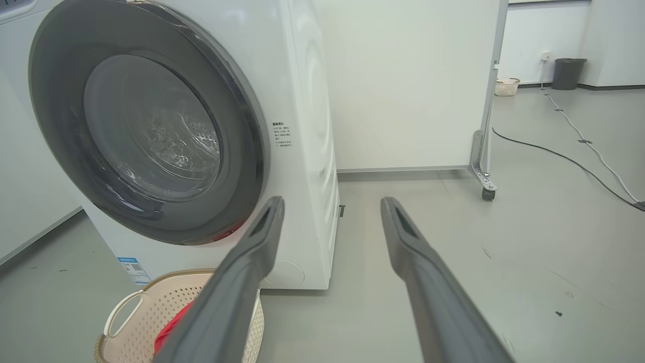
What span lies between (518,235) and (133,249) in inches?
46.03

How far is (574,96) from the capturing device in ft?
6.81

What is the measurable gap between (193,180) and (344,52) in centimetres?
73.4

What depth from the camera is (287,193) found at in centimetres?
51.6

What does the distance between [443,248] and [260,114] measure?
2.217ft

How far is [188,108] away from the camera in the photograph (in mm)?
447

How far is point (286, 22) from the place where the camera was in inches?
14.96

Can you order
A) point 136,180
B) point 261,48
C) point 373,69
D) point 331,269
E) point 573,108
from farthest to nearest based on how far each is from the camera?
point 573,108 > point 373,69 > point 331,269 > point 136,180 > point 261,48

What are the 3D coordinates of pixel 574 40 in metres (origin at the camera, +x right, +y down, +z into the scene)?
(2.587, -1.625, 2.279)

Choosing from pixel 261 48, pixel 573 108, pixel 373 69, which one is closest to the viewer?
pixel 261 48

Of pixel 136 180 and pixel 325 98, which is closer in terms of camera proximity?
pixel 136 180

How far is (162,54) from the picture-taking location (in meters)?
0.37

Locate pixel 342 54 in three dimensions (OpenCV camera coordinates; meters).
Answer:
(0.083, -0.551, 0.914)

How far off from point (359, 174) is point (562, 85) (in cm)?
272.0

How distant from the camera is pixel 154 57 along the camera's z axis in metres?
0.37

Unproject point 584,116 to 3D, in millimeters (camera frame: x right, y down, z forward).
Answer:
(1857, -583, 1597)

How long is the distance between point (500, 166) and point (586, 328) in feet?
2.82

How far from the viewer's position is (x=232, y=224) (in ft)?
1.69

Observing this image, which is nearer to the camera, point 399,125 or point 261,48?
point 261,48

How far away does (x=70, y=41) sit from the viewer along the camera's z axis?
1.158 feet

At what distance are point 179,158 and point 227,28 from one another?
283 mm

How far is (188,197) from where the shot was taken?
1.771ft
